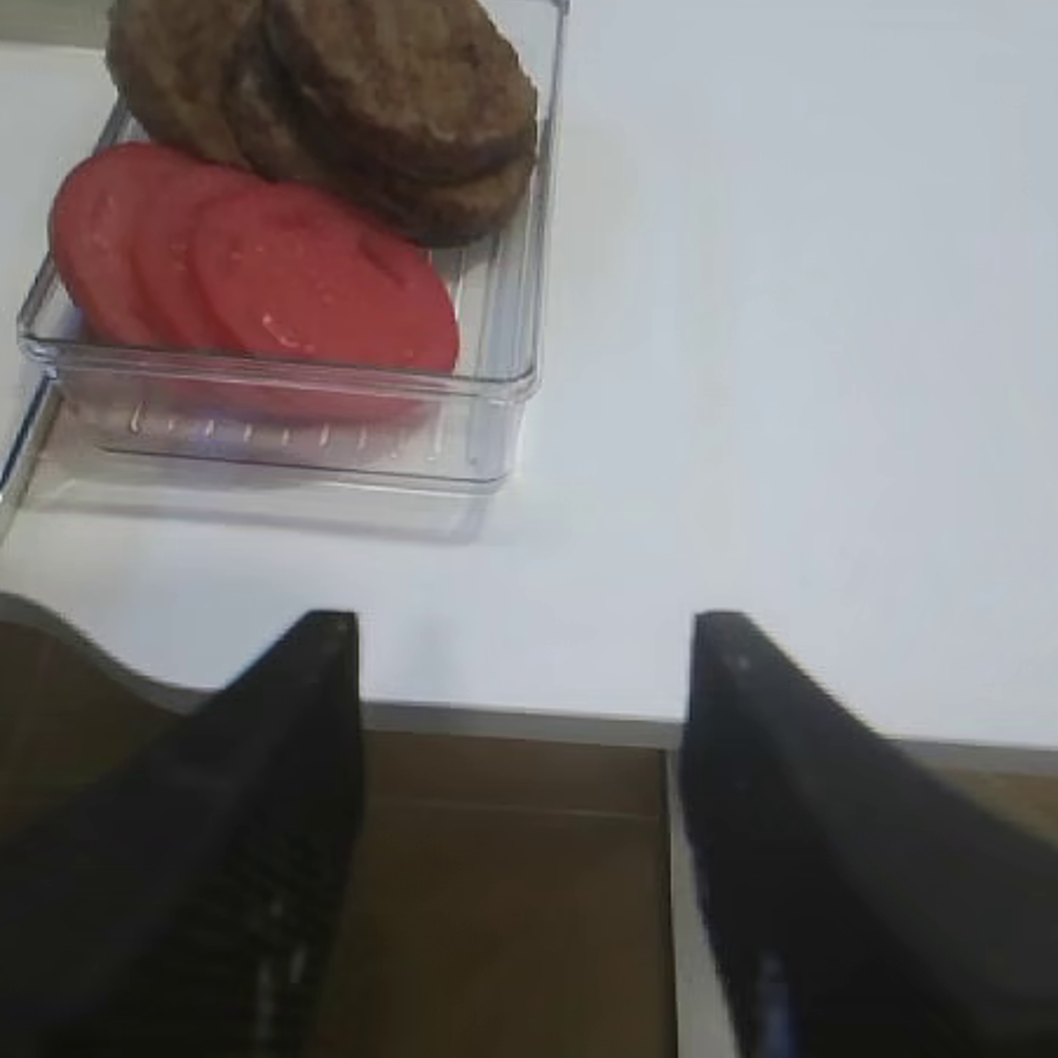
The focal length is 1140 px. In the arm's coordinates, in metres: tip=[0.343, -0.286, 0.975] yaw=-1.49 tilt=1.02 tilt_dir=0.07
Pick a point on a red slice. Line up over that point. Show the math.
Red slice: pixel (106, 191)
Where the gripper would land: (503, 1014)
Offset right in the image ~ -0.115 m
Offset up in the image ~ 0.196 m
Image right, in the arm's axes = (cos(yaw), sin(yaw)) = (cos(-1.49), sin(-1.49)) = (0.081, -0.997)
Image up, in the arm's axes = (-sin(yaw), cos(yaw)) = (0.997, 0.081)
Move = offset right * image right + offset up * image up = -0.115 * (0.081, -0.997) + 0.196 * (0.997, 0.081) = (0.186, 0.131) m
Target = tip + move = (0.343, -0.286) + (0.186, 0.131) = (0.529, -0.155) m
Length of the move = sqrt(0.186**2 + 0.131**2) = 0.228 m
Already lined up (within 0.02 m)? 0.228 >= 0.02, so no
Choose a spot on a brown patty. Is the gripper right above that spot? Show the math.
Brown patty: pixel (381, 36)
Where the gripper would land: (503, 1014)
Offset right in the image ~ -0.044 m
Offset up in the image ~ 0.265 m
Image right, in the arm's axes = (cos(yaw), sin(yaw)) = (cos(-1.49), sin(-1.49)) = (0.081, -0.997)
Image up, in the arm's axes = (-sin(yaw), cos(yaw)) = (0.997, 0.081)
Move = offset right * image right + offset up * image up = -0.044 * (0.081, -0.997) + 0.265 * (0.997, 0.081) = (0.261, 0.065) m
Target = tip + move = (0.343, -0.286) + (0.261, 0.065) = (0.604, -0.221) m
Length of the move = sqrt(0.261**2 + 0.065**2) = 0.269 m
Lined up (within 0.02 m)? 0.269 >= 0.02, so no
